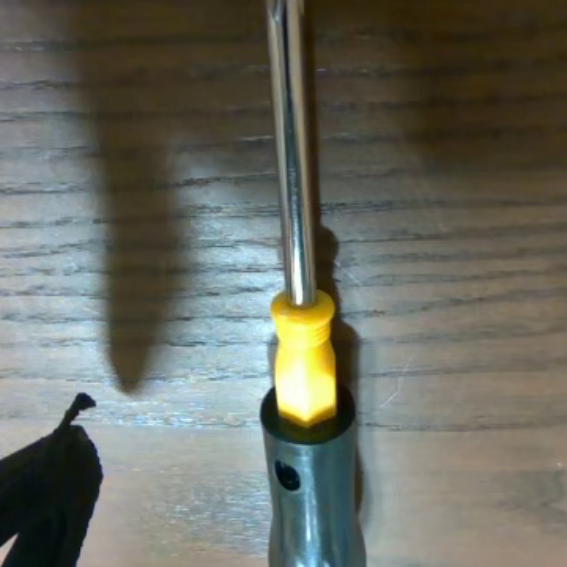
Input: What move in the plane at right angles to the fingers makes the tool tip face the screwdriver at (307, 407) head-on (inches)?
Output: 0.2 inches to the left and 0.5 inches up.
